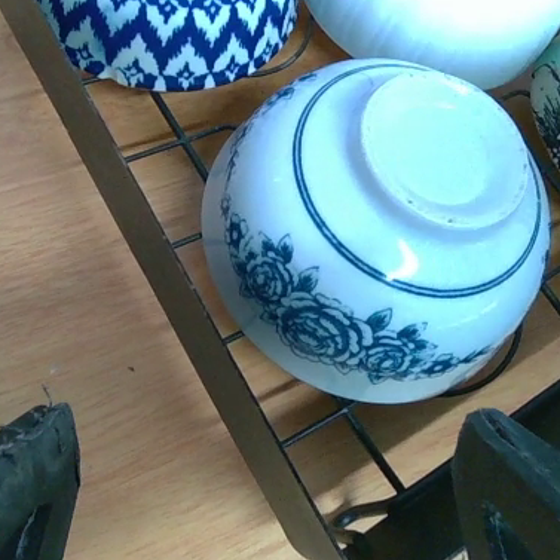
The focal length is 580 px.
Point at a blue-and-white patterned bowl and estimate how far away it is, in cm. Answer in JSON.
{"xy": [376, 210], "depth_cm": 15.0}
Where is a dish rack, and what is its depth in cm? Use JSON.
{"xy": [392, 535], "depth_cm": 15.1}
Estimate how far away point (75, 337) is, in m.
0.20
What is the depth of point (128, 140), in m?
0.23
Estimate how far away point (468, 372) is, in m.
0.17
